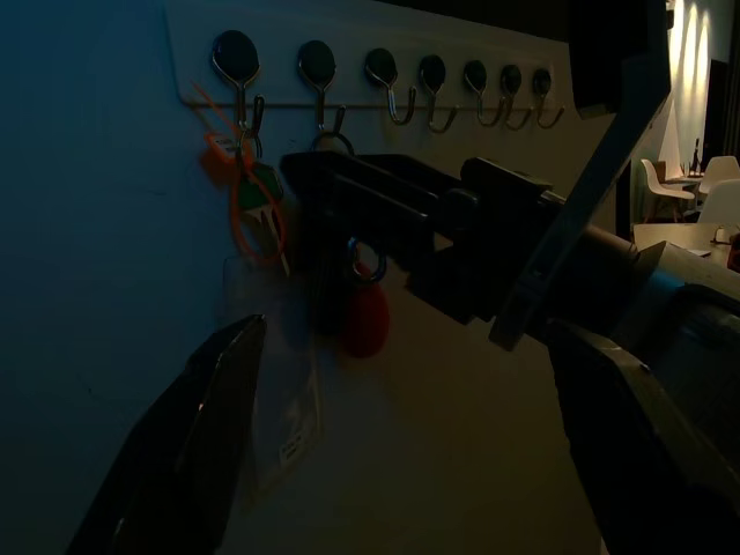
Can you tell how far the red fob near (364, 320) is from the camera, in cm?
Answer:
approx. 21.3cm
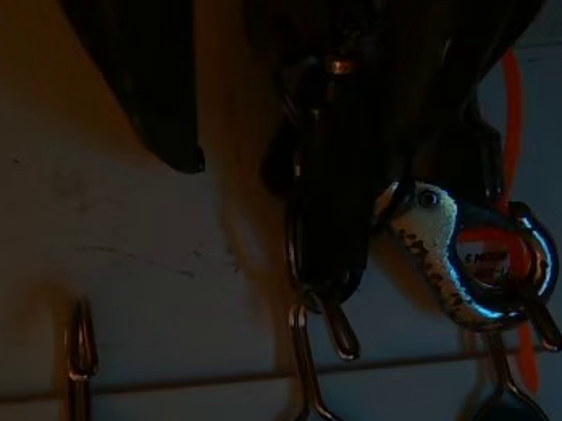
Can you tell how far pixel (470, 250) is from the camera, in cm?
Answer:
approx. 12.1cm
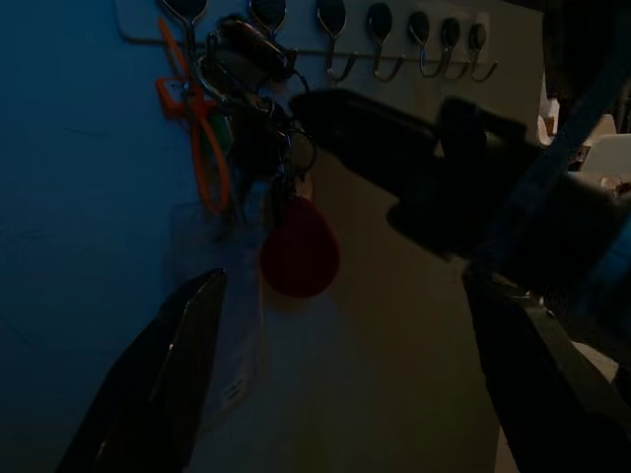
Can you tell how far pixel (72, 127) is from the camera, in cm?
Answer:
approx. 12.6cm
